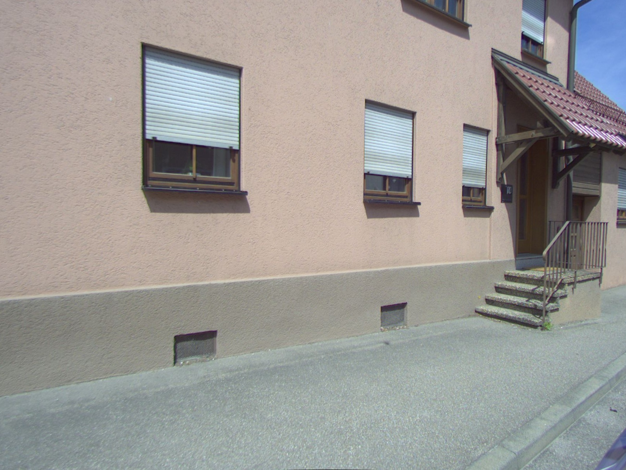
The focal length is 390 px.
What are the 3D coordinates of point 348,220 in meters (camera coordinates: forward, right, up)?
(4.71, 0.44, 0.17)

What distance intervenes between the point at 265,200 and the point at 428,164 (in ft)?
8.39

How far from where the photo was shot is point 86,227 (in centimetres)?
331

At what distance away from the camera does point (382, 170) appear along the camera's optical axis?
499cm

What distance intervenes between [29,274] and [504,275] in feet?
20.8

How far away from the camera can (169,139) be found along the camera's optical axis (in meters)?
3.69

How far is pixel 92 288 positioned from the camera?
334 centimetres

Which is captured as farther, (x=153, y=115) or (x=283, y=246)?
(x=283, y=246)

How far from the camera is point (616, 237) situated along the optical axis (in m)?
9.12

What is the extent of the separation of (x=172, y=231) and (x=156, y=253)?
0.78 ft

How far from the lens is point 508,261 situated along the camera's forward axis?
643cm

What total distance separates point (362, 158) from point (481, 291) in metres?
3.04

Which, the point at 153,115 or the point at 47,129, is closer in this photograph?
the point at 47,129

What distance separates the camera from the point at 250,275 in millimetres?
4053

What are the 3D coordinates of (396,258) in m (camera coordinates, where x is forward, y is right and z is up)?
(5.14, 1.12, -0.31)

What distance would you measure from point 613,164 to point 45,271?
1099 cm

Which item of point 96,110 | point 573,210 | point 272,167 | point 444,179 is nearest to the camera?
point 96,110

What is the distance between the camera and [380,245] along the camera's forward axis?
4.98 metres

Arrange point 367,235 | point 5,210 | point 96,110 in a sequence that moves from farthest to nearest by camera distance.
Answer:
point 367,235 → point 96,110 → point 5,210

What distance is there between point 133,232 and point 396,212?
317cm

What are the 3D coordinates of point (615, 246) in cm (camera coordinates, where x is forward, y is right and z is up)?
(911, 735, -28)

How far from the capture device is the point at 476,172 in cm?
604

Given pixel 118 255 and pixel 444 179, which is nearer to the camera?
pixel 118 255
